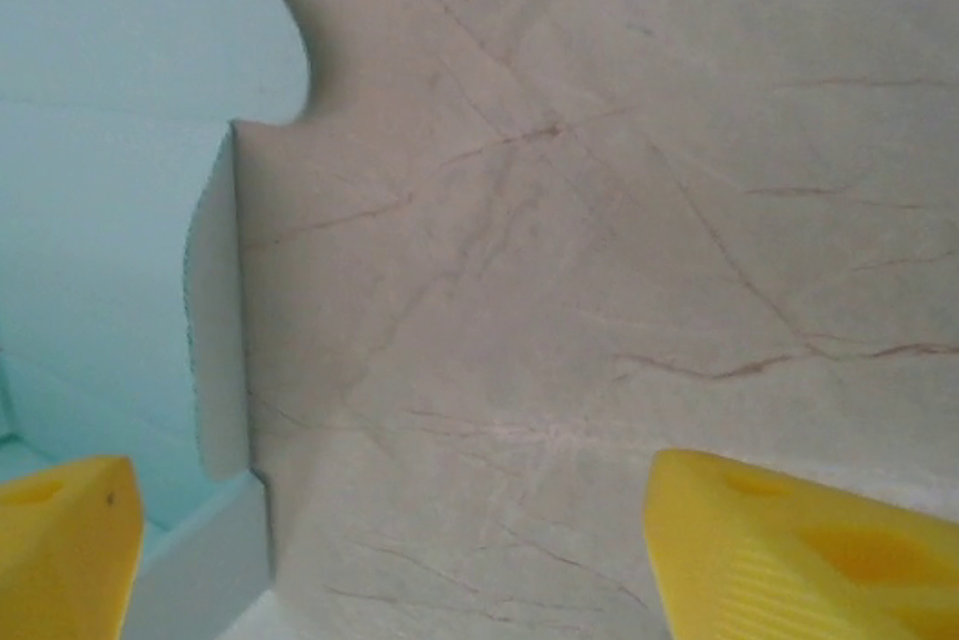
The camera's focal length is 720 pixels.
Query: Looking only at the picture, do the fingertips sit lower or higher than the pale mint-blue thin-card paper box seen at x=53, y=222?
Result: lower
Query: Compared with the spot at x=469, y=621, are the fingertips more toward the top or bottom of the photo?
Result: top
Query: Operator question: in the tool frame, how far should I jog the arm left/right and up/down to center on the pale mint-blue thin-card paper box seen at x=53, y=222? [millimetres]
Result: left: 112 and down: 35
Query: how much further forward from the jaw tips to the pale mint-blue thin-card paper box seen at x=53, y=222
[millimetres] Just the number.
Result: 147
